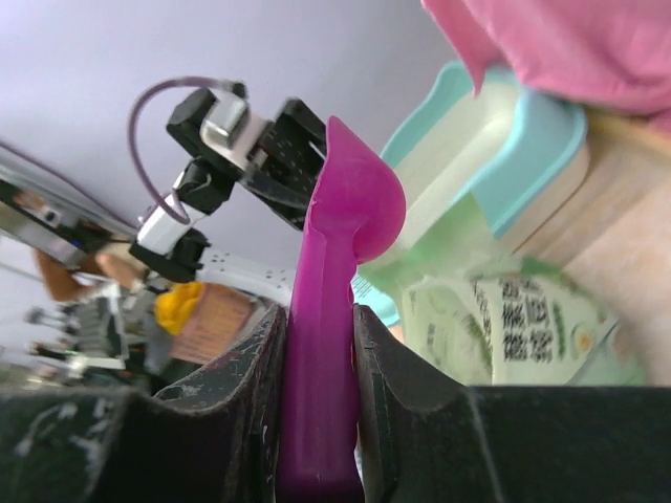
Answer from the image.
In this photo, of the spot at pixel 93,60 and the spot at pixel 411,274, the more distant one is the spot at pixel 93,60.
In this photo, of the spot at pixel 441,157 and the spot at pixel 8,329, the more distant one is the spot at pixel 8,329.
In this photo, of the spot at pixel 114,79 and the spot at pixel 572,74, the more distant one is the spot at pixel 114,79.
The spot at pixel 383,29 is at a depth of eighty-five centimetres.
